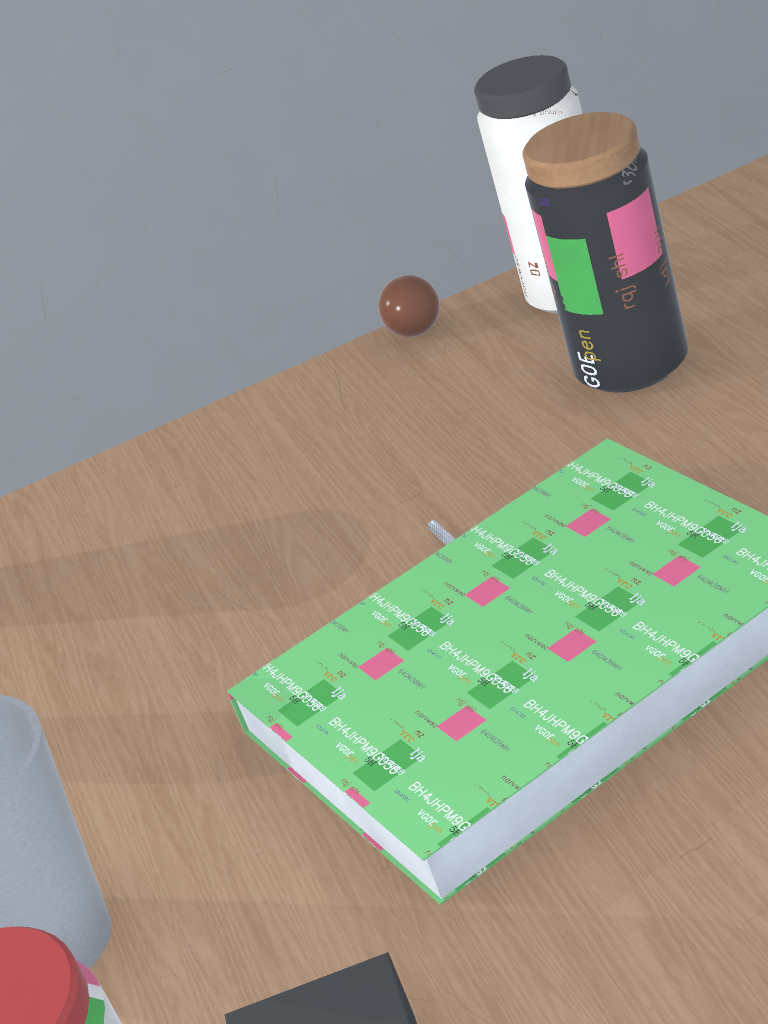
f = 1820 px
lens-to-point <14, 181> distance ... 135.0 cm
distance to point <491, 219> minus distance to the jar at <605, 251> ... 51.4 cm
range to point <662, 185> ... 155.1 cm
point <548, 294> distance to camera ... 113.3 cm
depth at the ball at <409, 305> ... 114.7 cm
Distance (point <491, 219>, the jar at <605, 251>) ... 52.5 cm
